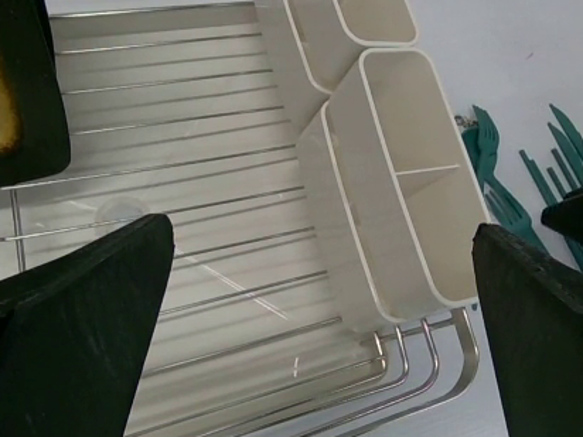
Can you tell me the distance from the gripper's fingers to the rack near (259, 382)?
approx. 245mm
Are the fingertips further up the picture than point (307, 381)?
yes
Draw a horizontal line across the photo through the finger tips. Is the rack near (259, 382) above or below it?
below
